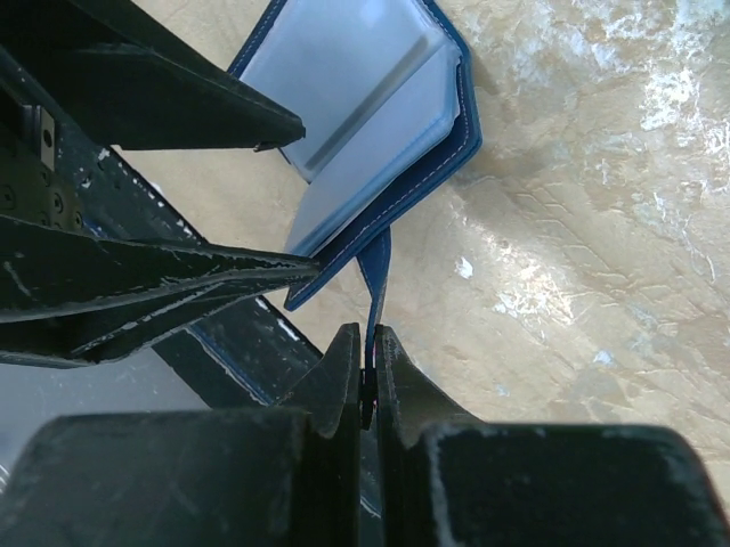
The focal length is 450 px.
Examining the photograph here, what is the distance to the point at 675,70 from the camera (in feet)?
0.525

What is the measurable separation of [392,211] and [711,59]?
126 mm

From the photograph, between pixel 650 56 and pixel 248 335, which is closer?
pixel 650 56

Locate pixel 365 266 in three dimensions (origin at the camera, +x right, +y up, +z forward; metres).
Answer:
(-0.003, 0.005, 0.155)

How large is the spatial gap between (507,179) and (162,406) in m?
0.319

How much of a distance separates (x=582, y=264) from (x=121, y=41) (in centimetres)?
18.8

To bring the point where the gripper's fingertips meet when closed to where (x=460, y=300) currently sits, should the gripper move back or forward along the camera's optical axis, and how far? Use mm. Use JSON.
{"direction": "forward", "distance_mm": 80}

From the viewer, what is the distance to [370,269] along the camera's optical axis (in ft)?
0.499

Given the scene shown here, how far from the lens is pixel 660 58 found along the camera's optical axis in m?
0.161

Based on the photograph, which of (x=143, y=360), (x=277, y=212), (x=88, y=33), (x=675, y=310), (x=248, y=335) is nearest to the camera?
(x=88, y=33)

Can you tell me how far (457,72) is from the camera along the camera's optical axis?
0.520 feet

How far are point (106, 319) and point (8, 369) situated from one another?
44.4 centimetres

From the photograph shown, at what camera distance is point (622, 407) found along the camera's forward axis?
21.5 centimetres

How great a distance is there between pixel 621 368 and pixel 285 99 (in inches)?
7.93

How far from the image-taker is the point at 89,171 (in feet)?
0.987

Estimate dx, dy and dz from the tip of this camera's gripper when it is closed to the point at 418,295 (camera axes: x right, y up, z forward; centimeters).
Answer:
(2.5, 1.0, 8.9)

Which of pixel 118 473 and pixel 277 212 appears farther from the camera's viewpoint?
pixel 277 212

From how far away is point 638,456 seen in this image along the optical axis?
0.103 ft

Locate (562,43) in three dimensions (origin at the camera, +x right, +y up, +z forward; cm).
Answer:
(7.3, 9.1, 17.1)

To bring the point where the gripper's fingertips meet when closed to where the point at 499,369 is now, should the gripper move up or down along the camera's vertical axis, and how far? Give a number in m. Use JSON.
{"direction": "down", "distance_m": 0.029}

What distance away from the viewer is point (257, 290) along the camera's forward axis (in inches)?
6.06

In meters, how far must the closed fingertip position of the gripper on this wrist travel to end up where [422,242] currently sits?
0.089

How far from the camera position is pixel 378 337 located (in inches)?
4.98

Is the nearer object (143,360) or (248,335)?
(248,335)

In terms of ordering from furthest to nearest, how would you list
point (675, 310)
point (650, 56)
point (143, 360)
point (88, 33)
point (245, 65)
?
point (143, 360) → point (245, 65) → point (675, 310) → point (650, 56) → point (88, 33)

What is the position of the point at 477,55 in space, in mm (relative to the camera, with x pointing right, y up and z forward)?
(43, 93, 184)

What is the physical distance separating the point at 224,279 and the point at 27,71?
7.8 centimetres
